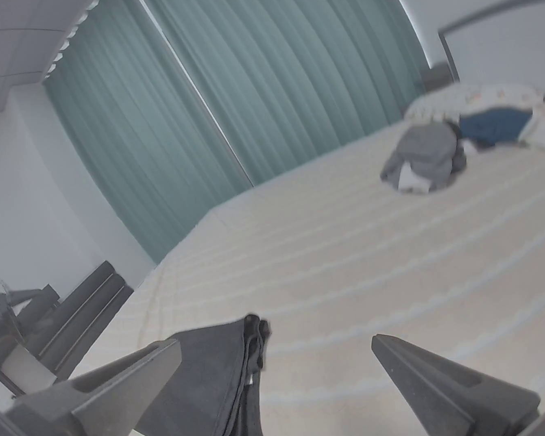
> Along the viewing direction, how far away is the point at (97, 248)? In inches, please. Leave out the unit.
70.7
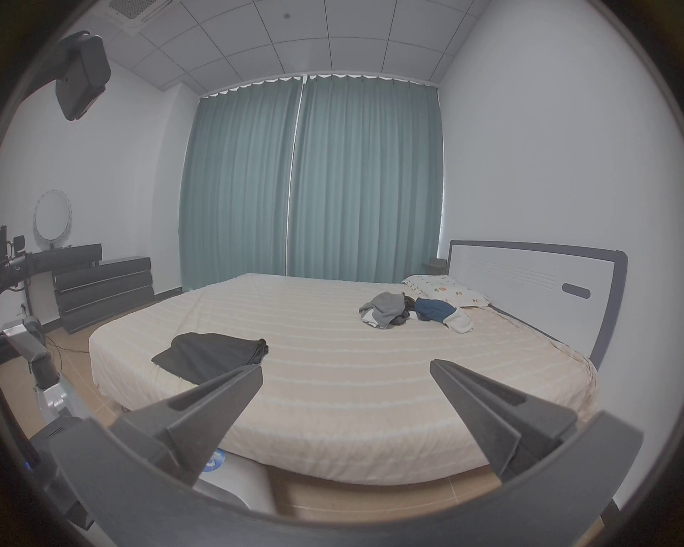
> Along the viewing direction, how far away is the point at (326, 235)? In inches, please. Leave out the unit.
77.1
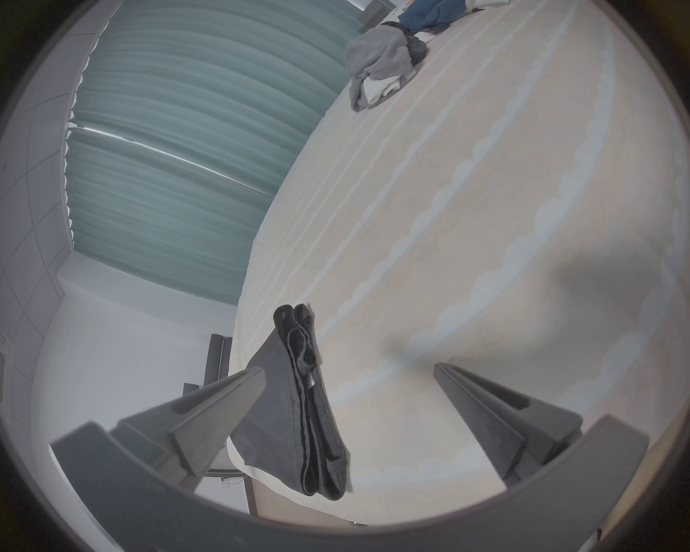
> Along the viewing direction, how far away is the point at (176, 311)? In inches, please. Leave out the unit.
68.4
